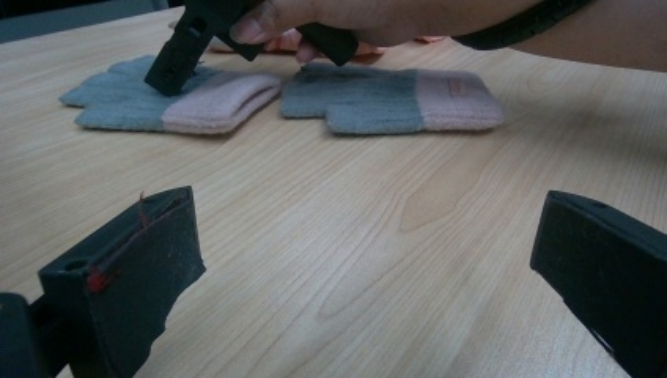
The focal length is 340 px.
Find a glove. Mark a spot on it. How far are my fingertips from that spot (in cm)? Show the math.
Where the fingertips would meet: pixel (362, 212), depth ≈ 11.4 cm
Glove: pixel (224, 95), depth ≈ 23.7 cm
Ahead = object depth − fingertip depth = 23.7 − 11.4 = 12.3 cm
Right of the fingertips ≈ -8.6 cm
Down from the fingertips ≈ -7.3 cm
Straight-line distance = √(ahead² + right² + down²) = √(12.3² + (-8.6)² + (-7.3)²) = 16.7 cm
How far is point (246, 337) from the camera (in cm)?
12.8
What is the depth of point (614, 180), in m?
0.198
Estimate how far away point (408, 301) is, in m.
0.139
